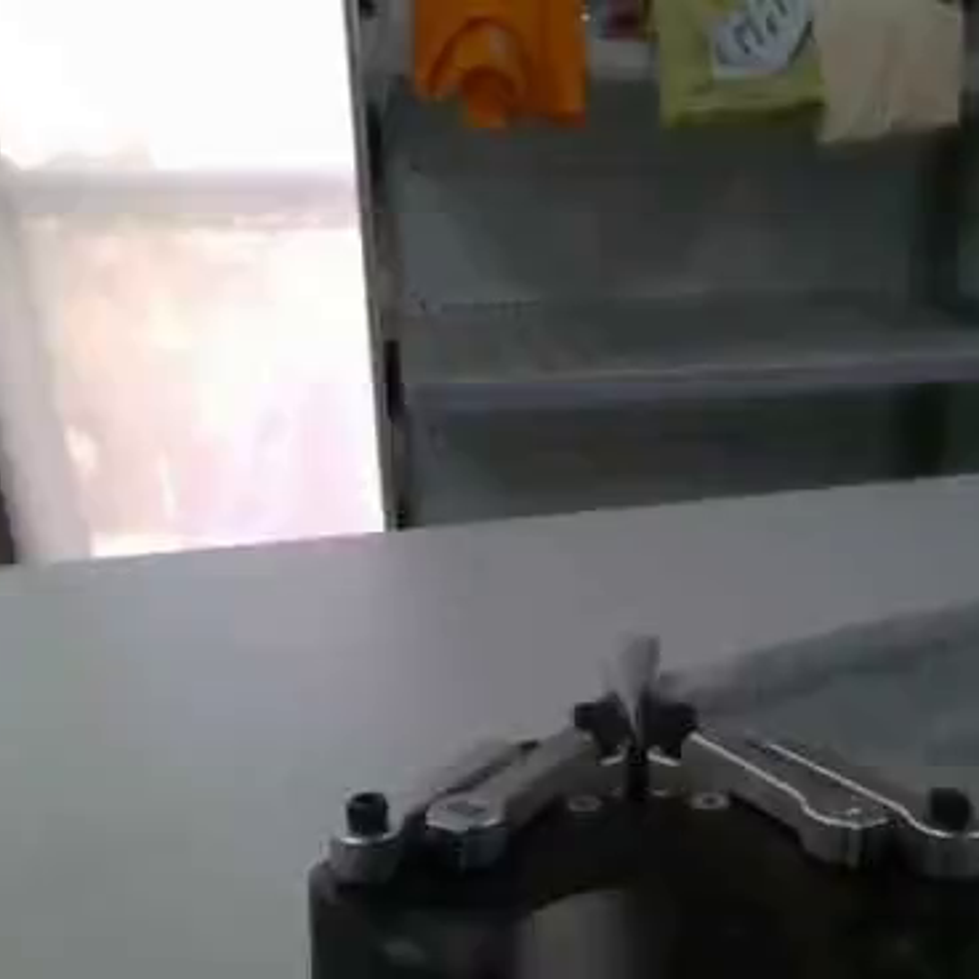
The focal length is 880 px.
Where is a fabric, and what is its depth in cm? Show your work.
Position in the image: (501, 49)
Edge pixels: (413, 63), (583, 63)
Size in the image = 583 − 413 = 170 px
Actual size ≈ 17.8 cm
Depth = focal length × actual size ÷ size in the image = 880 × 17.8 ÷ 170 = 92.1 cm
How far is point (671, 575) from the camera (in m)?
0.454
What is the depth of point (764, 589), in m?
0.443
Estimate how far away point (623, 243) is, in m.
1.393
